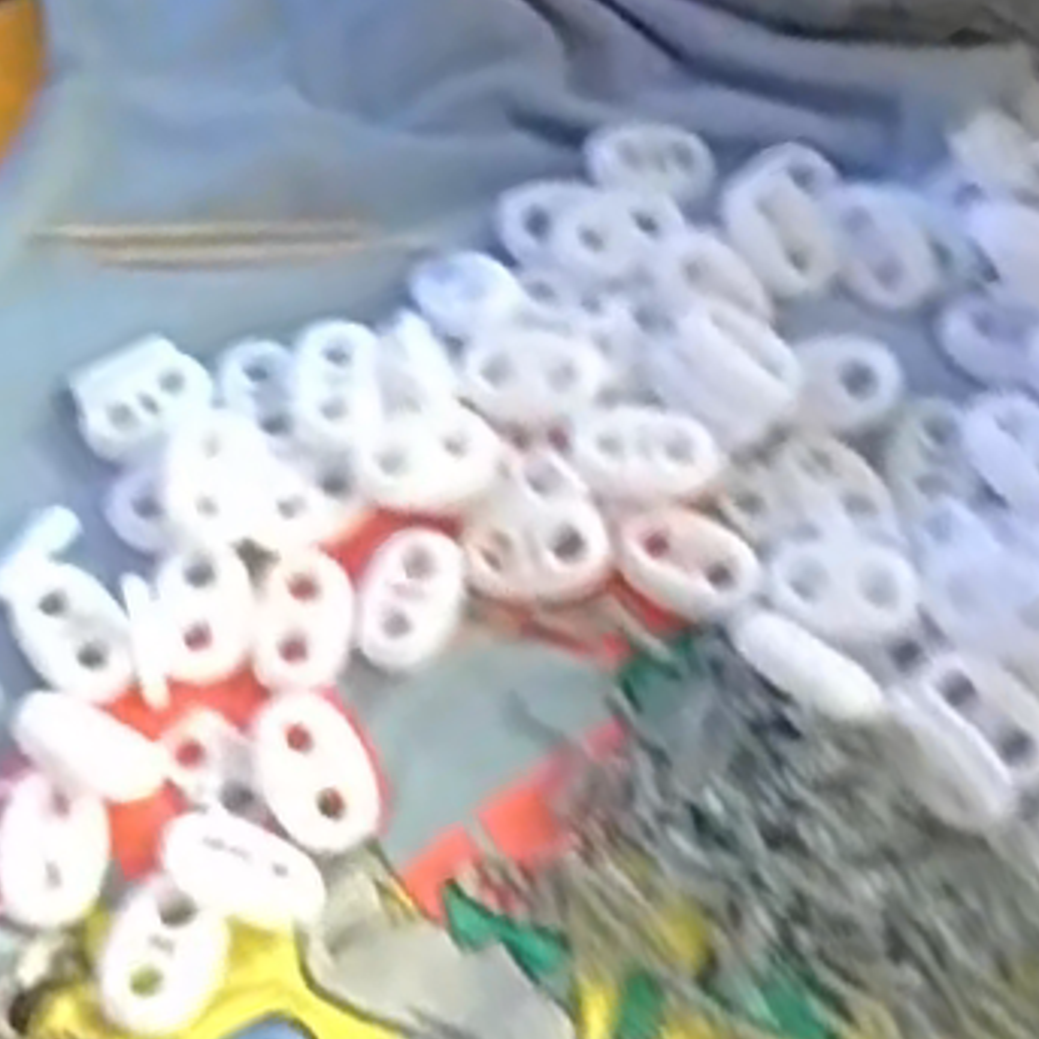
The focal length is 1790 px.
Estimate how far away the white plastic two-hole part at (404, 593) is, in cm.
26.9
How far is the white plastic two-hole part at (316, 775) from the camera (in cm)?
25.6
